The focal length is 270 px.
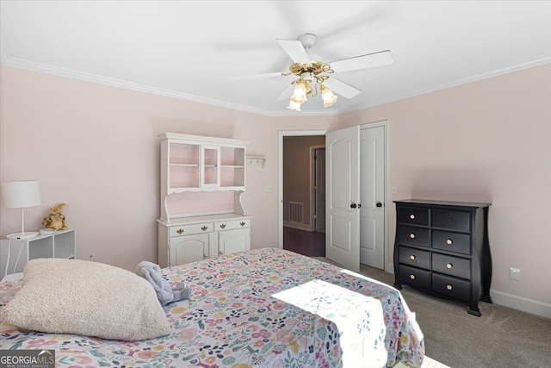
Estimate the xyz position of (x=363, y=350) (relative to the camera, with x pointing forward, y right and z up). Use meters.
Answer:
(1.35, 0.45, -0.84)

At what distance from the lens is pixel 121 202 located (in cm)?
308

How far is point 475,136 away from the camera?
2.93 meters

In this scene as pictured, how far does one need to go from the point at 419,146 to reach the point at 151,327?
11.3ft

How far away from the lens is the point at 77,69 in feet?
8.89

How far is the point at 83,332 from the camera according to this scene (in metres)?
1.00

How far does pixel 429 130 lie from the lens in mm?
3320

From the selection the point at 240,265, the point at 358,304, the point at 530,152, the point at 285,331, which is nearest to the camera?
the point at 285,331

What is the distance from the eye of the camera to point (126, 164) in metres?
3.11

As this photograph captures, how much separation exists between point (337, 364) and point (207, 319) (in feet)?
2.13

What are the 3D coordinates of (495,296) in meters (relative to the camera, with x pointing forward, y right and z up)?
(2.79, 2.29, -1.17)

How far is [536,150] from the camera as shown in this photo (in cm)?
255

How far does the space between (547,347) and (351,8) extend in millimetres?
2885

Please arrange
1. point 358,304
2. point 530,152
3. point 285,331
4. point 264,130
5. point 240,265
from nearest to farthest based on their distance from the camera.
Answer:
1. point 285,331
2. point 358,304
3. point 240,265
4. point 530,152
5. point 264,130

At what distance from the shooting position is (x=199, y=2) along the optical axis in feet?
5.54

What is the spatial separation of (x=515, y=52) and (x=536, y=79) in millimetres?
458

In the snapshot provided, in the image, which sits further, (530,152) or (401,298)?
(530,152)

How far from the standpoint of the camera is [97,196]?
293 cm

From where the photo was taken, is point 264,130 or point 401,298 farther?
point 264,130

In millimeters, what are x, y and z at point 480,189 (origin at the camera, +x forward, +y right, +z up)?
(2895, 2218, -56)

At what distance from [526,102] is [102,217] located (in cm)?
452

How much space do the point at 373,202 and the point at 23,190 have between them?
3942 mm

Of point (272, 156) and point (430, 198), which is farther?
point (272, 156)
